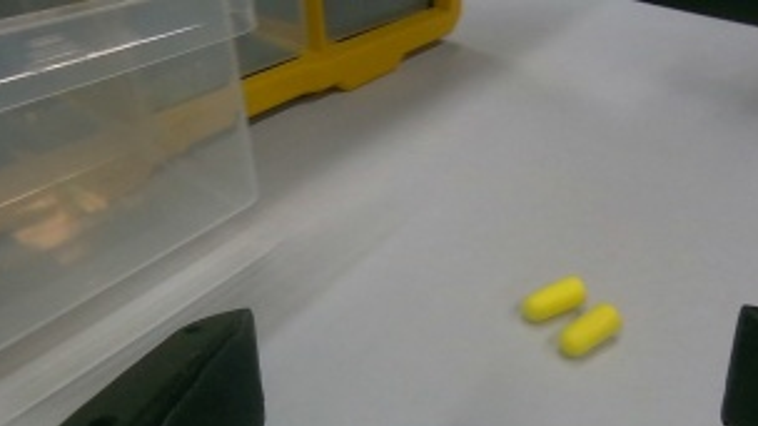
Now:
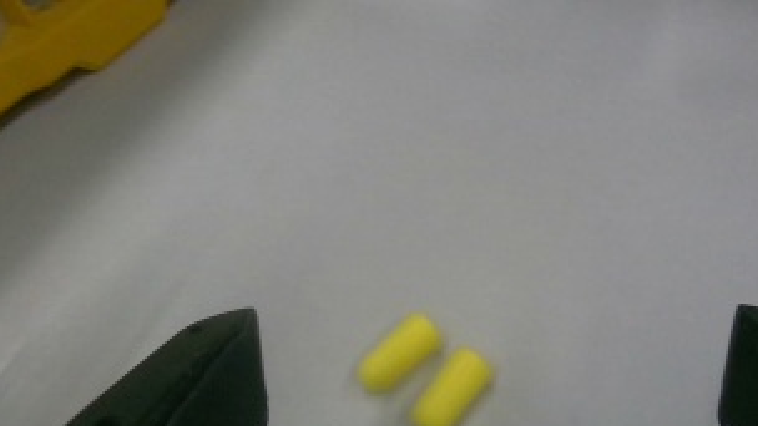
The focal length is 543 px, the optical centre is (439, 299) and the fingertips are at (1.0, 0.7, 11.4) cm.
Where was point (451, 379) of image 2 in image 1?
[592, 320]
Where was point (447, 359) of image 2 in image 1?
[589, 309]
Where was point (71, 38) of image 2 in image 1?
[341, 65]
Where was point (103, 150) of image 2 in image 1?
[347, 139]
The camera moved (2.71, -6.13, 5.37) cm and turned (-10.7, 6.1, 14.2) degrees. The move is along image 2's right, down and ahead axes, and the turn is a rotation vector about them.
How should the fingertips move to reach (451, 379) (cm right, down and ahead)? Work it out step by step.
Match in image 1: (592, 320)
Lens distortion: small
Without the rotation = (592, 320) rotated by (10.7, -6.1, -14.2) degrees = (522, 189)
Disparity in y = 189 - 379 = -190 px
Pixels from centre = 189 - 299 = -110 px
Depth = (focal length * move down - pixels from centre * move ahead) / disparity = (543 * (-6.13) - (-110) * 5.37) / (-190) = (-3328.59 - (-590.7)) / (-190) = -2737.89 / (-190) = 14.4 cm
Right of the camera = (x - centre x) * depth / focal length = (451 - 439) * 14.4 / 543 = 0.3 cm
Down from the camera = (y - centre y) * depth / focal length = (379 - 299) * 14.4 / 543 = 2.1 cm
From the fingertips = (right, down, depth) - fingertips = (0.3, 2.1, 14.4) - (1.0, 0.7, 11.4) = (-0.7, 1.4, 3.0) cm
Between the fingers? no
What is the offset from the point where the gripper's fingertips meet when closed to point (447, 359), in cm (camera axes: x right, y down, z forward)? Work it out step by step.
Match in image 1: (589, 309)
Lens distortion: small
Without the rotation = (589, 309) rotated by (10.7, -6.1, -14.2) degrees = (516, 178)
Disparity in y = 178 - 359 = -181 px
Pixels from centre = 178 - 299 = -121 px
Depth = (focal length * move down - pixels from centre * move ahead) / disparity = (543 * (-6.13) - (-121) * 5.37) / (-181) = (-3328.59 - (-649.77)) / (-181) = -2678.82 / (-181) = 14.8 cm
Right of the camera = (x - centre x) * depth / focal length = (447 - 439) * 14.8 / 543 = 0.2 cm
Down from the camera = (y - centre y) * depth / focal length = (359 - 299) * 14.8 / 543 = 1.6 cm
From the fingertips = (right, down, depth) - fingertips = (0.2, 1.6, 14.8) - (1.0, 0.7, 11.4) = (-0.8, 0.9, 3.4) cm
Between the fingers? no
